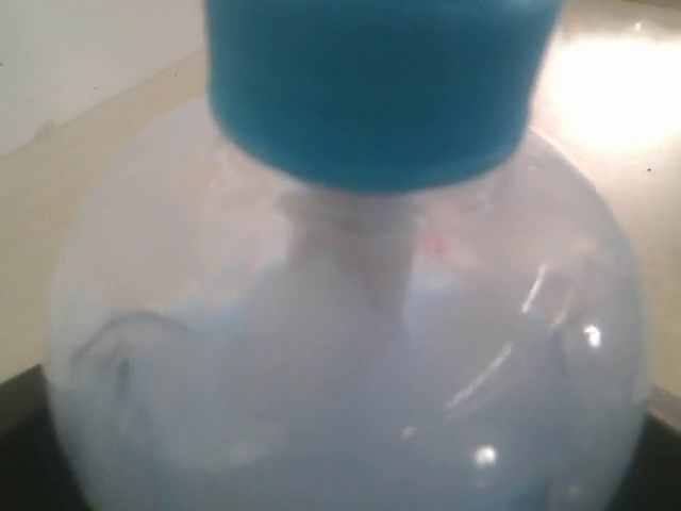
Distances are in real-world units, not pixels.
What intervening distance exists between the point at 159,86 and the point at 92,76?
0.224 feet

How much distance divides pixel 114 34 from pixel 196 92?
0.08 metres

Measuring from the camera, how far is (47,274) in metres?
0.32

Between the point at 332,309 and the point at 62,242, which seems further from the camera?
the point at 62,242

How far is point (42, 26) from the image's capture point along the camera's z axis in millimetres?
397

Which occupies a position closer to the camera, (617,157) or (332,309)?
(332,309)

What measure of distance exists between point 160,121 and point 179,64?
5.27 inches

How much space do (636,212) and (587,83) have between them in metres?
0.19

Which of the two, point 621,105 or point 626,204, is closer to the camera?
point 626,204

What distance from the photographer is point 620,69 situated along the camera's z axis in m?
0.51

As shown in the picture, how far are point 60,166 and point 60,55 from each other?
89mm

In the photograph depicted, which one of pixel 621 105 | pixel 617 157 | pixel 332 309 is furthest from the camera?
pixel 621 105

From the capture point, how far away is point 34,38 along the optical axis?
39.6cm

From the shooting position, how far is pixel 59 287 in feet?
1.01

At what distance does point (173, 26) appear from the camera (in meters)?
0.51

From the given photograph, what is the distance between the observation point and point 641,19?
596mm

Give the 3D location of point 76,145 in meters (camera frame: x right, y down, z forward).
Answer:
(-0.214, -0.071, 0.432)

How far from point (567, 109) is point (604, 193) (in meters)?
0.12

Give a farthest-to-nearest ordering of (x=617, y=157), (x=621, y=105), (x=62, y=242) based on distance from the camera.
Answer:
(x=621, y=105) → (x=617, y=157) → (x=62, y=242)

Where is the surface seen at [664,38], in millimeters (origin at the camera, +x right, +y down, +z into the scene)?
(343, -203, 556)

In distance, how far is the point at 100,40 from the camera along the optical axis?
1.466 feet

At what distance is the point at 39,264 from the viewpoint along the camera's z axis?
0.33 m

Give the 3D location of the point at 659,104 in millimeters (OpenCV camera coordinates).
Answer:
(275, -109, 453)
